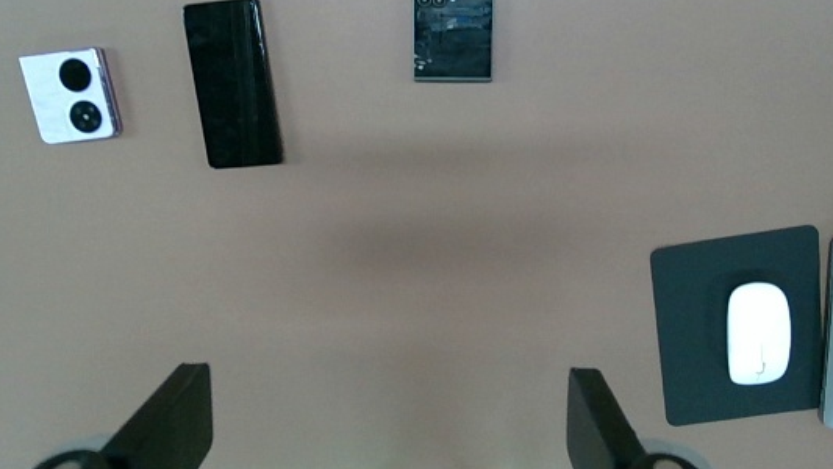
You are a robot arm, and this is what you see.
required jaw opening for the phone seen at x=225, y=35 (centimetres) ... 7
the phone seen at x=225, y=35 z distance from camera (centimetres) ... 55
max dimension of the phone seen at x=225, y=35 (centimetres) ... 15
